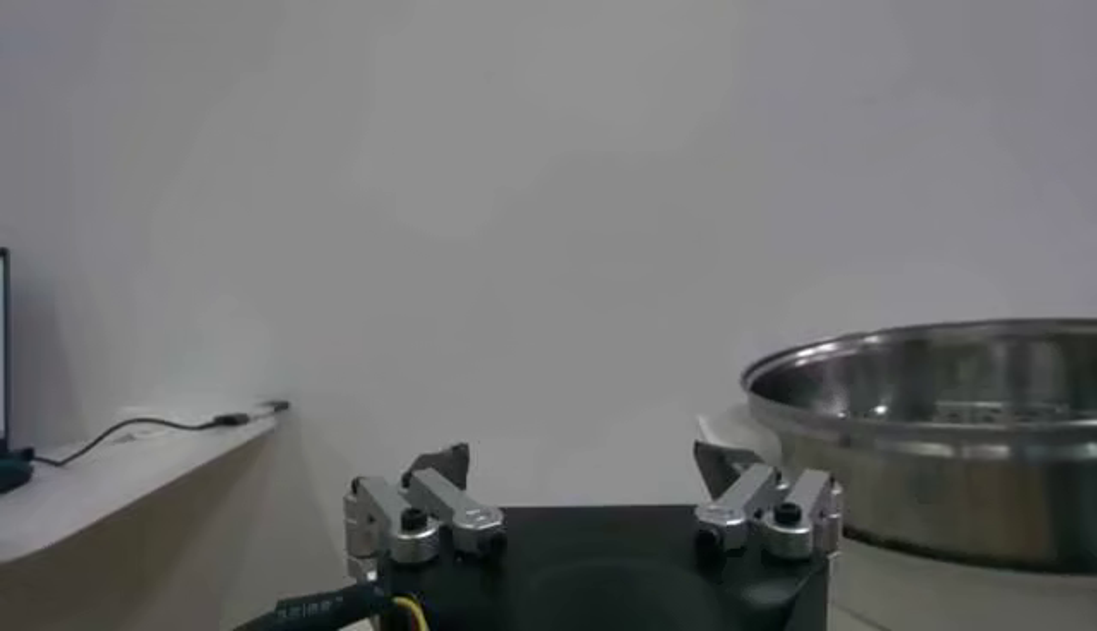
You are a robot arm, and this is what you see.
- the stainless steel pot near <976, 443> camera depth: 10.5 inches
